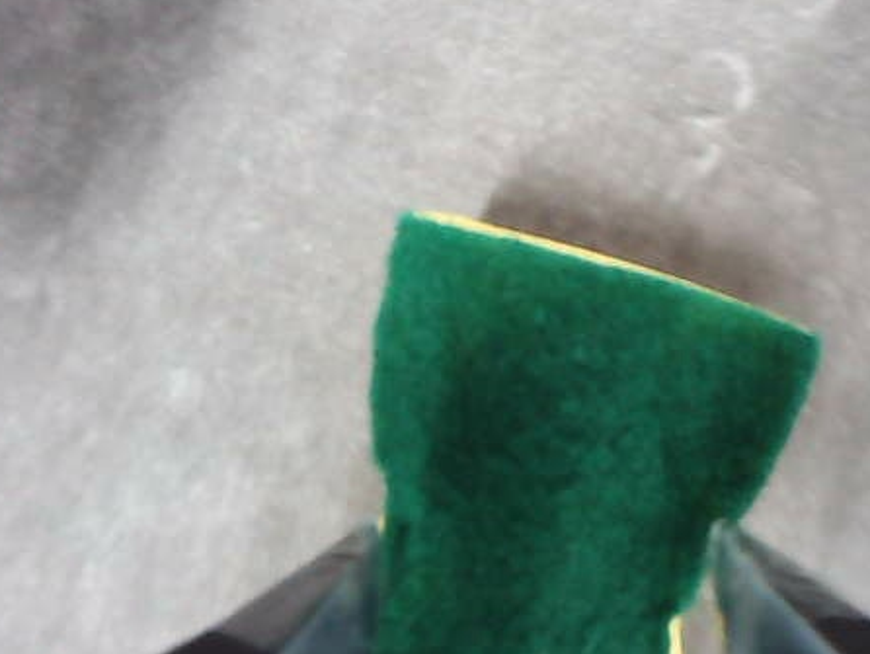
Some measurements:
[request] From the hand camera, give the sponge at (580,405)'s vertical offset from the gripper centerline. In cm, please. Use a full sentence.
[reply] The vertical component of the sponge at (580,405)'s offset from the gripper axis, in the wrist image, is 2.2cm up.
[request] What side-to-side motion aligns the claw with the sponge at (580,405) (cm)? Use a full sentence.
[reply] The sideways correction needed to align the end effector with the sponge at (580,405) is 0.5cm right.
[request] Estimate how far from the lens the sponge at (580,405) is. In cm, please. Tell me briefly.
[reply] The sponge at (580,405) is at a depth of 12.8cm.
